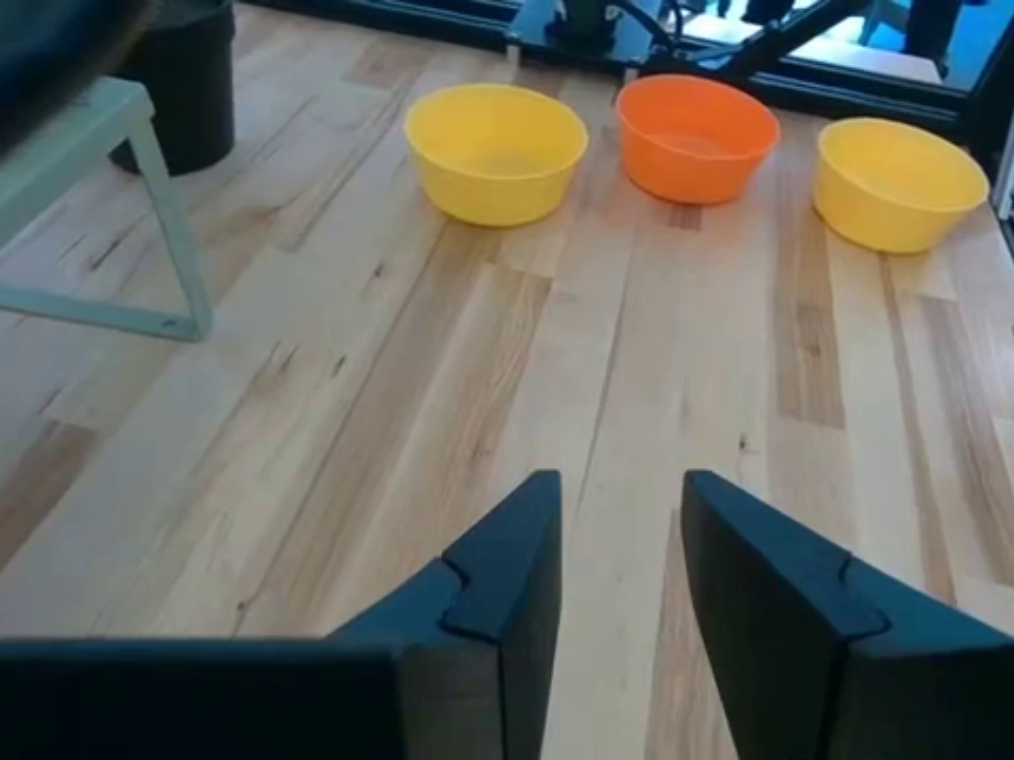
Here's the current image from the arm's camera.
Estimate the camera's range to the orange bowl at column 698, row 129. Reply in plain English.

Depth: 546 mm.

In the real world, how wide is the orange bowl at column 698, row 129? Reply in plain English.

About 113 mm across.

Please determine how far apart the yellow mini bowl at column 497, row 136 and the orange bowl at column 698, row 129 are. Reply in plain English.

It comes to 166 mm.

